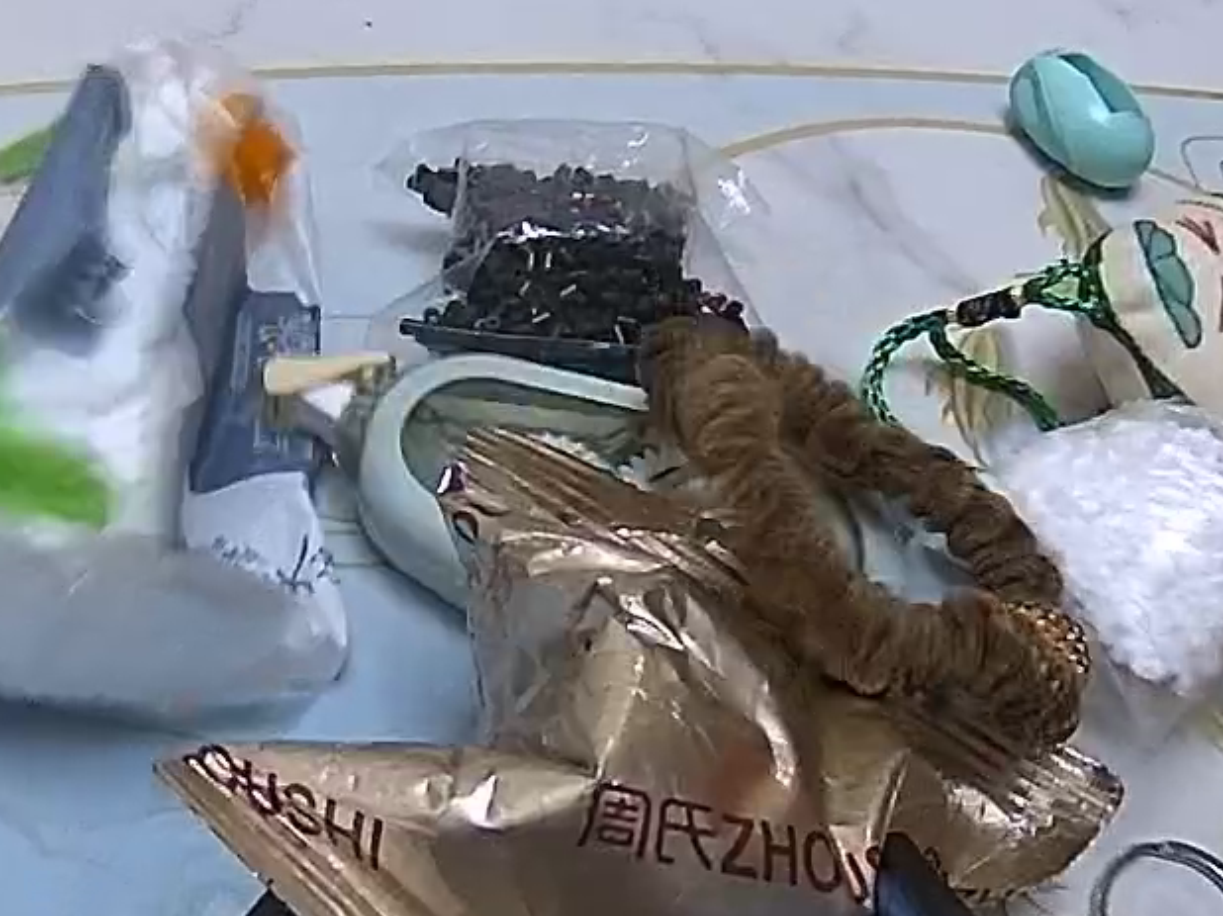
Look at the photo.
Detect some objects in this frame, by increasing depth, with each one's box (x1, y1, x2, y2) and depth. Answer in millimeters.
brown fuzzy hair tie: [641, 319, 1088, 752], 168 mm
teal computer mouse: [1007, 49, 1156, 192], 326 mm

